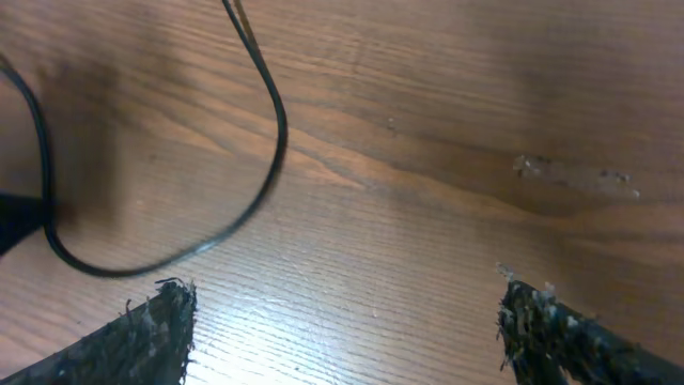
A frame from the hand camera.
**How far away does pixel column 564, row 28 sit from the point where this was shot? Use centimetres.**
Close to 25.3 cm.

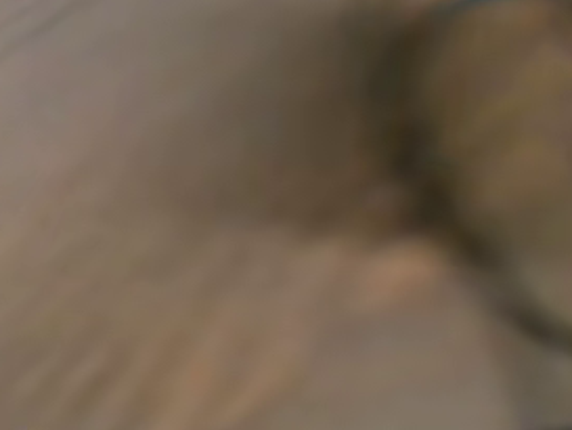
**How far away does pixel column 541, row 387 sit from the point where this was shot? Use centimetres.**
Close to 22.2 cm.

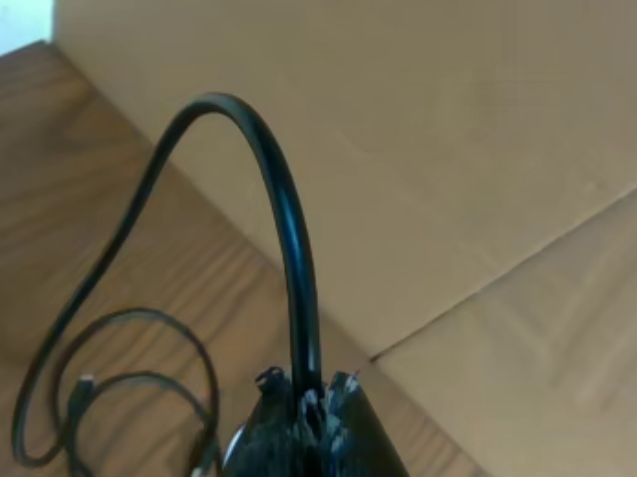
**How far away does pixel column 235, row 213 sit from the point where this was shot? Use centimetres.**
Close to 51.1 cm.

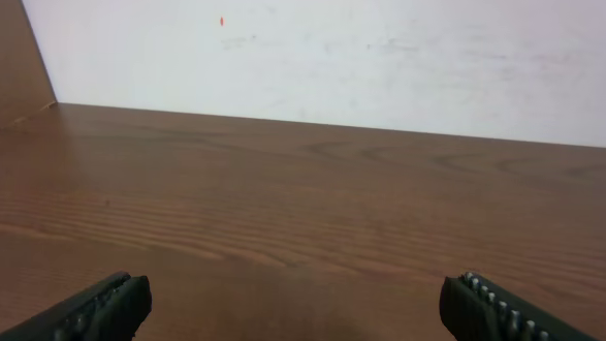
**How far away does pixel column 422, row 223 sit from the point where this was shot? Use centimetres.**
Close to 39.1 cm.

